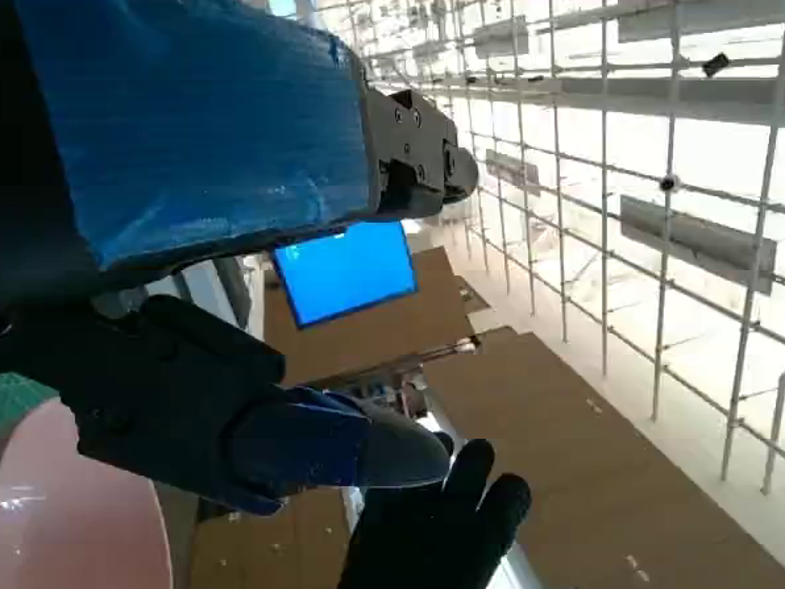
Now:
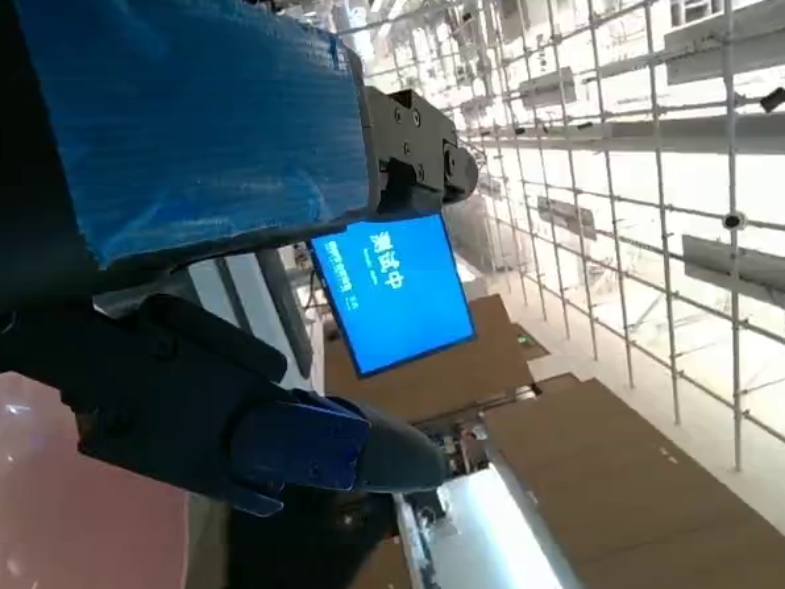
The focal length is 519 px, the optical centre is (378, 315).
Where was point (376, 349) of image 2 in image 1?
[316, 300]
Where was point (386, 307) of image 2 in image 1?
[329, 259]
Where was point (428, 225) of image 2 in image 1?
hidden
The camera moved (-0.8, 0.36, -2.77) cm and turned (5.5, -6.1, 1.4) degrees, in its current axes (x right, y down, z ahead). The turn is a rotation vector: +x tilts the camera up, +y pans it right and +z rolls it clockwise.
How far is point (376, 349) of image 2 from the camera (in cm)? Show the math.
In image 1: (316, 300)
Lens distortion: small
Corrected for the turn = (316, 300) rotated by (-5.5, 6.1, -1.4) degrees = (372, 351)
Shift in x = 372 - 376 = -4 px, too small to triangulate
Depth by eye ~ 136.3 cm
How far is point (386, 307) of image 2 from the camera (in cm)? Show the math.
In image 1: (329, 259)
Lens distortion: small
Corrected for the turn = (329, 259) rotated by (-5.5, 6.1, -1.4) degrees = (384, 310)
Shift in y = 310 - 307 = 3 px, too small to triangulate
Depth by eye ~ 134.9 cm
